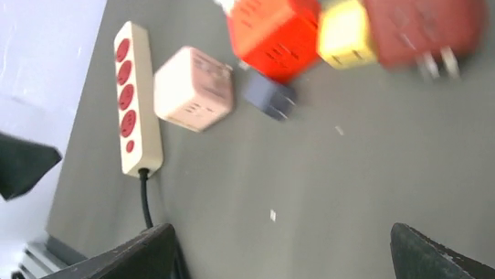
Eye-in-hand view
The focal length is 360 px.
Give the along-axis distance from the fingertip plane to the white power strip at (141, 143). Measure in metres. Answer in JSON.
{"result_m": 0.226}
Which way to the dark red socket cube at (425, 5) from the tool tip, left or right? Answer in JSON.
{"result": "right"}
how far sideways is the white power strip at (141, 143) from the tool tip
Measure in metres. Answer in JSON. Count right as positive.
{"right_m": -0.174}
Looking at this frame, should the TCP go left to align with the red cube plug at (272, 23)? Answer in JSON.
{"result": true}
